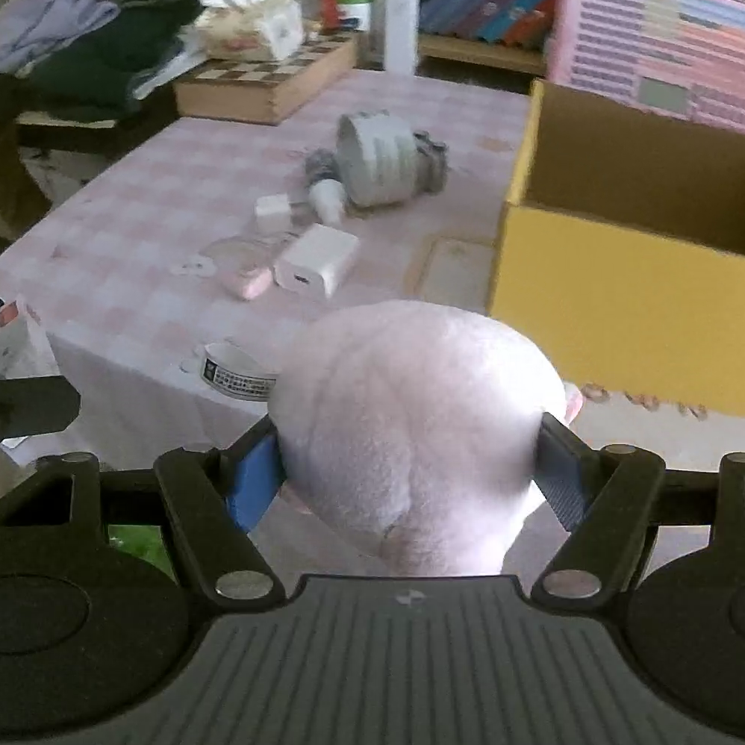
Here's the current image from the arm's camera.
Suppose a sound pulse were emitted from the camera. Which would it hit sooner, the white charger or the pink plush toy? The pink plush toy.
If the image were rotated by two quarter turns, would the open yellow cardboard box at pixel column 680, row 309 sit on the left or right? Left.
